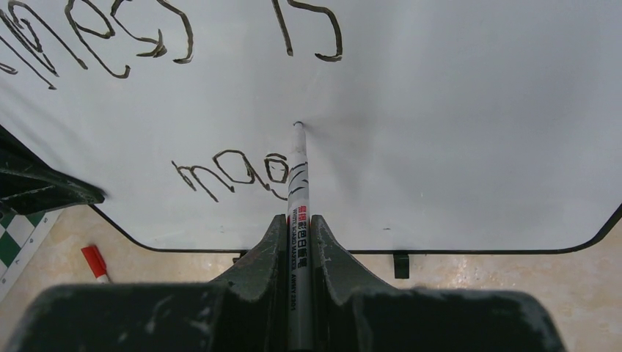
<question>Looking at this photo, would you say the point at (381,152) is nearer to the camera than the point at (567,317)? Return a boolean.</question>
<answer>true</answer>
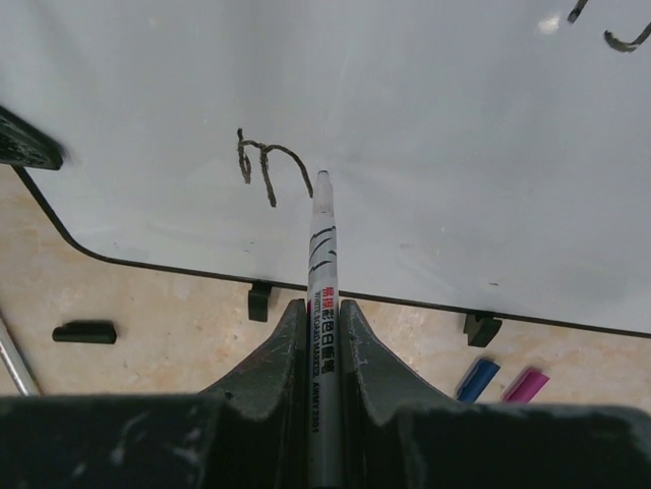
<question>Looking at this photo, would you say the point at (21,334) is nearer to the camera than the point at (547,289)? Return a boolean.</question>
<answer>false</answer>
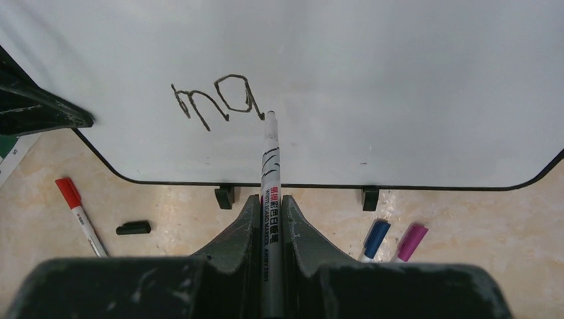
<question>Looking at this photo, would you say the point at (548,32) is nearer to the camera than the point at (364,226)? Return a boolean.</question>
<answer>true</answer>
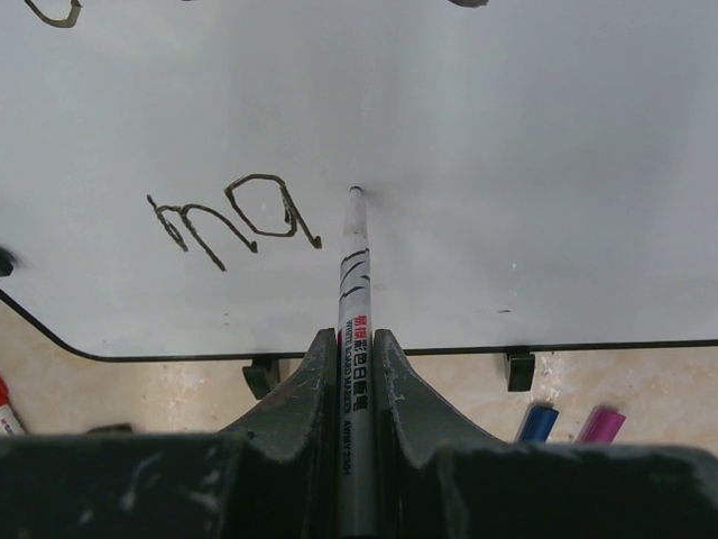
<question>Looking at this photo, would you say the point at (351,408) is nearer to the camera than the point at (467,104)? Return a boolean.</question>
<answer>true</answer>
